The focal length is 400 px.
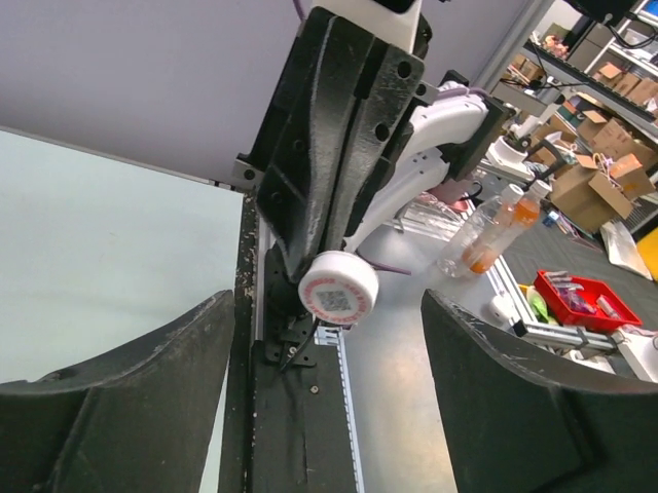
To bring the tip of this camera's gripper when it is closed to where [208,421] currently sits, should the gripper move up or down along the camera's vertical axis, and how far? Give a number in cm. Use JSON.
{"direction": "down", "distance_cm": 3.4}

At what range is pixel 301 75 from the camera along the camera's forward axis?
199mm

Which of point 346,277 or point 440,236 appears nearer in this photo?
point 346,277

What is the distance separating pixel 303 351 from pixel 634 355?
0.70 metres

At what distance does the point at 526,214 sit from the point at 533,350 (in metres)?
0.71

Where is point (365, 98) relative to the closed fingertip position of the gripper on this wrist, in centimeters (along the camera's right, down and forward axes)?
(1.8, -9.0, 4.2)

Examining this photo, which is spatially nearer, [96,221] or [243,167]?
[243,167]

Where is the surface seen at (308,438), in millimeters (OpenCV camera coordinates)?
(-27, 217, 461)

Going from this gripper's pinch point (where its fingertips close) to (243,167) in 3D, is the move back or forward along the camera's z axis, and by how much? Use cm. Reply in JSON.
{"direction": "forward", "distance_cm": 7.5}

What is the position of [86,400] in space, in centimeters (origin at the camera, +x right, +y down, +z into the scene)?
(-3.7, 2.3, 6.0)

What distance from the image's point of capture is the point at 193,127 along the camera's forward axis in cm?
70.4

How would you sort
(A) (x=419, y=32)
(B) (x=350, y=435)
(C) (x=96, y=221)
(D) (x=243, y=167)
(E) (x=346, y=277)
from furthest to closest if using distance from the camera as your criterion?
(C) (x=96, y=221) → (B) (x=350, y=435) → (A) (x=419, y=32) → (D) (x=243, y=167) → (E) (x=346, y=277)

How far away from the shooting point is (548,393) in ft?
0.21

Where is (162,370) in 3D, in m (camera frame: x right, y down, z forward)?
(-0.037, 0.026, 0.088)

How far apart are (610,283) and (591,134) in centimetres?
158.6

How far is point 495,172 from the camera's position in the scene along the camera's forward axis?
124.2cm

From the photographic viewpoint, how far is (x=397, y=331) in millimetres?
642

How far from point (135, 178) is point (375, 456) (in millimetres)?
546

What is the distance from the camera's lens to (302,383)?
1.665 ft

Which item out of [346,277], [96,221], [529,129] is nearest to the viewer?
[346,277]

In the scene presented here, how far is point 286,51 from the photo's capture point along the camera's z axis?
25.00 inches

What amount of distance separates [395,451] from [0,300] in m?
0.48

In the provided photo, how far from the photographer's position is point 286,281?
0.55m

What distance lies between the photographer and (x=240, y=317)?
549 mm

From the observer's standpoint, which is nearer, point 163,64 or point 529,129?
point 163,64

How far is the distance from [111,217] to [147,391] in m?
0.57

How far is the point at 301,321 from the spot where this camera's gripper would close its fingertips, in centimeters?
42.2
